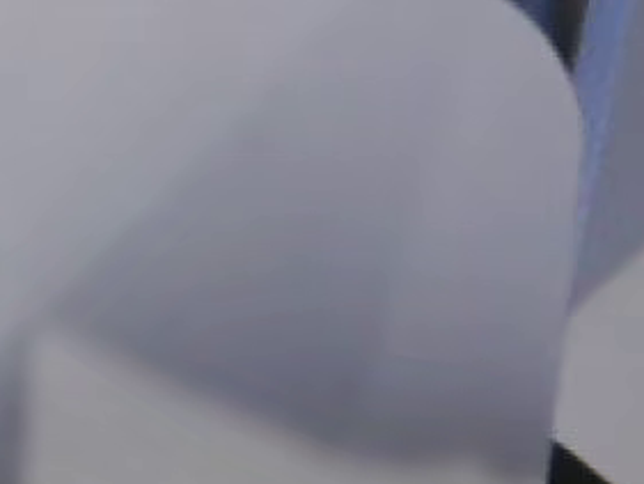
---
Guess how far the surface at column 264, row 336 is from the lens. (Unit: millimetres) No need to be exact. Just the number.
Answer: 100
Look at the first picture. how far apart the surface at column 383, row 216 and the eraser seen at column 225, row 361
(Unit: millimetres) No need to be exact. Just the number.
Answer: 19
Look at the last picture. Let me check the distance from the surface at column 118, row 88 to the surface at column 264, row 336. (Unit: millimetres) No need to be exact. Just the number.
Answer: 25
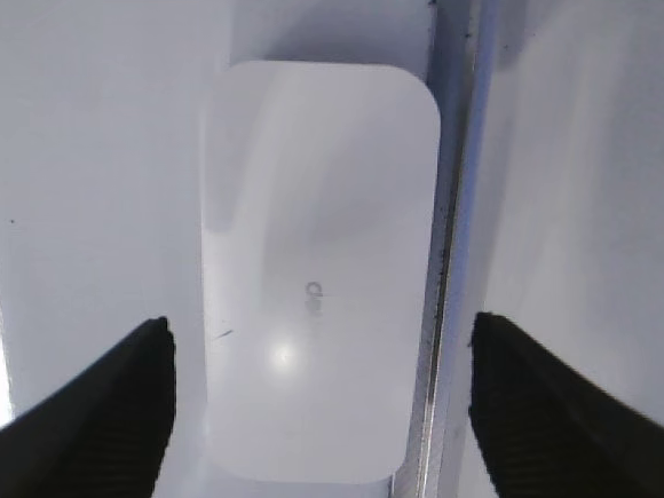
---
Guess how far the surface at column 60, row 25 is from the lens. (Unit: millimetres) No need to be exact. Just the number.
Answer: 165
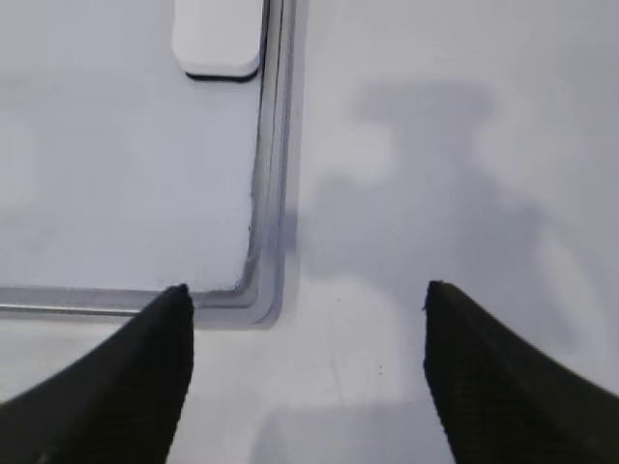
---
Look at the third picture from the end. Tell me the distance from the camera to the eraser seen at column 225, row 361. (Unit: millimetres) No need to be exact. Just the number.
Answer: 100
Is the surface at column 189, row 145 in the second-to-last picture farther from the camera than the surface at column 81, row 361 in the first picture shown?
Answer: yep
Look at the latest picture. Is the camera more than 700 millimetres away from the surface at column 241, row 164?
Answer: nope
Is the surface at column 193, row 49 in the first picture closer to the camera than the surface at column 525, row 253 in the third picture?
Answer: yep
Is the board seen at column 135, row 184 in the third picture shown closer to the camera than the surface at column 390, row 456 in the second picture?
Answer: nope
